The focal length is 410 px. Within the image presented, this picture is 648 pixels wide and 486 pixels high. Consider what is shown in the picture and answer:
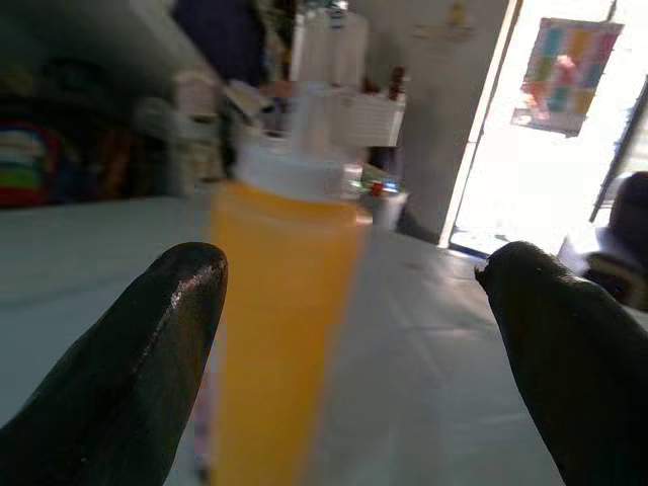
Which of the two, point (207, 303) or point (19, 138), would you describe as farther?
point (19, 138)

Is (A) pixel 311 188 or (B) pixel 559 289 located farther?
(A) pixel 311 188

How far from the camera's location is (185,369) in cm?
7.5

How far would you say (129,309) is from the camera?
68mm

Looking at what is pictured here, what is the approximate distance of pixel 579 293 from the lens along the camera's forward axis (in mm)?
74

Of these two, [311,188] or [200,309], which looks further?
[311,188]

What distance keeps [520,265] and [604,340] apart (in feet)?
0.090

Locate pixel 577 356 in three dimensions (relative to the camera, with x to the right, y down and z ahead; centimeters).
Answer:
(4.2, 1.9, 6.8)

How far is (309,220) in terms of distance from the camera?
13.7 centimetres

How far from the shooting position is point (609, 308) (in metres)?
0.069

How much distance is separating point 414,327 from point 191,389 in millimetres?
320

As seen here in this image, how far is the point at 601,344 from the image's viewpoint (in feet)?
0.211

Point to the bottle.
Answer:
[279,334]

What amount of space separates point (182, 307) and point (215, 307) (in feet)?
0.061

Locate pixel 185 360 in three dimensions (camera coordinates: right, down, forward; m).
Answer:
(-0.025, 0.022, 0.075)

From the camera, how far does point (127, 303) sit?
6.9 cm

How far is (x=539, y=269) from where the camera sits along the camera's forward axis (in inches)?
3.33

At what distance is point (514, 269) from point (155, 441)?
7.8cm
